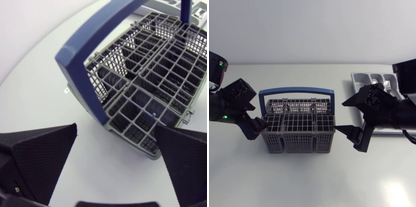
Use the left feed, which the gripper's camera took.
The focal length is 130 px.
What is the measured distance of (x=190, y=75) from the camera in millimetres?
135

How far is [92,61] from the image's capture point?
0.183 meters

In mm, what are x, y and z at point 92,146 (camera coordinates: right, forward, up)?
(-24, 253, -88)

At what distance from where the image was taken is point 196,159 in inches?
1.87

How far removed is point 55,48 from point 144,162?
0.464 meters

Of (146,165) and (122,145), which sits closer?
(146,165)

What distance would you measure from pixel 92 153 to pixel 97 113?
0.528 feet

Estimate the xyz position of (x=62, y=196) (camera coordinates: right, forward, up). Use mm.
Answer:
(-94, 223, -206)

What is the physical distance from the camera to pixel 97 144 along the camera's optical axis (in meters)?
0.252

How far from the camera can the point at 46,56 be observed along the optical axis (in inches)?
17.15

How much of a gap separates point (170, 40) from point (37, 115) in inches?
13.99

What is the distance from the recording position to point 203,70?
12.9 cm

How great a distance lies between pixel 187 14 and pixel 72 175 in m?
0.370

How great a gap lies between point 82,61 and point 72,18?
61.7cm

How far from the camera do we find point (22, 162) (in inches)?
1.87

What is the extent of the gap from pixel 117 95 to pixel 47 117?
235 millimetres

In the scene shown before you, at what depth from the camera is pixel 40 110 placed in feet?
1.097

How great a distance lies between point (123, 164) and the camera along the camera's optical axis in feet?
0.728

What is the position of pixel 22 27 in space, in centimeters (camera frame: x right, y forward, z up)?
(-37.1, 41.8, 32.0)

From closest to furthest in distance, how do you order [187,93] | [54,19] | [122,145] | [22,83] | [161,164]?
[187,93]
[161,164]
[122,145]
[22,83]
[54,19]

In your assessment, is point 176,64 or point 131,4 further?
point 176,64

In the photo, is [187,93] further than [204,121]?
No

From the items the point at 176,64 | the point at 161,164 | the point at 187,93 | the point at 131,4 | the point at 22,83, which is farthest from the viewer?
the point at 22,83
